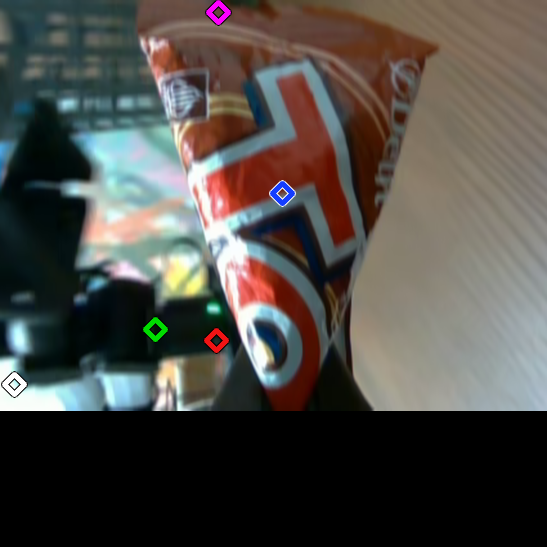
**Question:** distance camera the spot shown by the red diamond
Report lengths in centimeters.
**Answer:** 42.9 cm

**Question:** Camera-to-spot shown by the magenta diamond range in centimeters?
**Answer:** 8.1 cm

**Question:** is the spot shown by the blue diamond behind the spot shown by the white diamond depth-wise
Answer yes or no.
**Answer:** No

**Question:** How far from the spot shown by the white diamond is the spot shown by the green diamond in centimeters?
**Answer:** 12.6 cm

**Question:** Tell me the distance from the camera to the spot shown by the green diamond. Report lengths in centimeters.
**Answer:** 42.2 cm

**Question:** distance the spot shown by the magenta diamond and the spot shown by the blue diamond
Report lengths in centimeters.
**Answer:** 4.2 cm

